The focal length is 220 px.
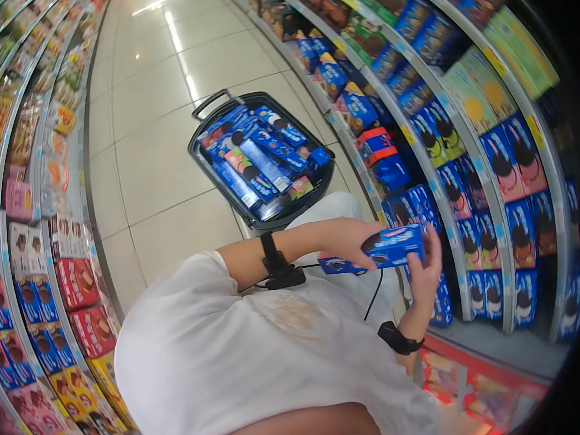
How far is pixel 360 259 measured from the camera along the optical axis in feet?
1.258

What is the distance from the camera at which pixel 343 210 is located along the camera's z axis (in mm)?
623

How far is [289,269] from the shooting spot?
390 mm

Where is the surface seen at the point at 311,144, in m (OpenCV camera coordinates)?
(0.081, -0.262, 0.778)

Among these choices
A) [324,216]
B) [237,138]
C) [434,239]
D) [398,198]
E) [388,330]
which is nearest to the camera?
[434,239]

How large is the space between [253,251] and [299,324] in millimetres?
186

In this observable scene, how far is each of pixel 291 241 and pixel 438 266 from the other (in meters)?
0.281

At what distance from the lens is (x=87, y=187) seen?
3.380ft

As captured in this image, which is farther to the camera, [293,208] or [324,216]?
[293,208]

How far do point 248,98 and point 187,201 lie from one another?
2.306 feet

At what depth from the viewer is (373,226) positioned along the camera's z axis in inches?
15.39

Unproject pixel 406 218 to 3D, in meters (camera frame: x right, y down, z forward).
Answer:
(0.510, 0.004, 0.881)

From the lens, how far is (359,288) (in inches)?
22.59

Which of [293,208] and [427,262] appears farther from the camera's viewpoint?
[293,208]

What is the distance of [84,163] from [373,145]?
1816 millimetres

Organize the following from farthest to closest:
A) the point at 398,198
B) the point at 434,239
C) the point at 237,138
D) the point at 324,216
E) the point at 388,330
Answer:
the point at 398,198
the point at 237,138
the point at 324,216
the point at 388,330
the point at 434,239

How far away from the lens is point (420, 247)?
334 mm

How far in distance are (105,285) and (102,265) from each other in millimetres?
134

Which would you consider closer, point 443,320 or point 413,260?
point 413,260

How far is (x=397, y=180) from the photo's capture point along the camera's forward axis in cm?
93.4

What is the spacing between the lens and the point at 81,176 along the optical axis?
0.970 metres

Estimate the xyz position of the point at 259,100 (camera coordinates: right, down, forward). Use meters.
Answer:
(-0.107, -0.462, 0.789)

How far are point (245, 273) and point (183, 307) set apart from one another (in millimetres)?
185
